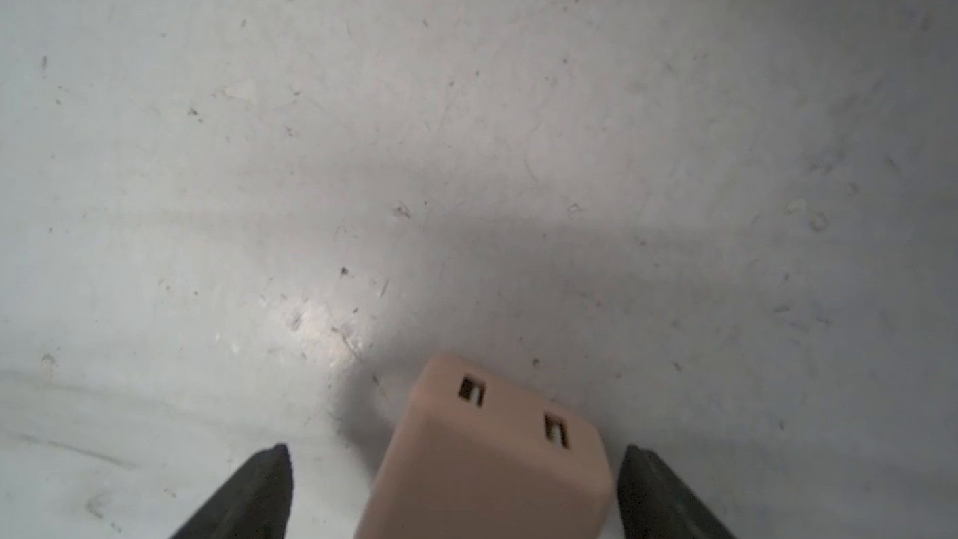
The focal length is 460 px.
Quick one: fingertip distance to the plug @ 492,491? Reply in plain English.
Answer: Right now, the plug @ 492,491 is 1.7 cm from the gripper tips.
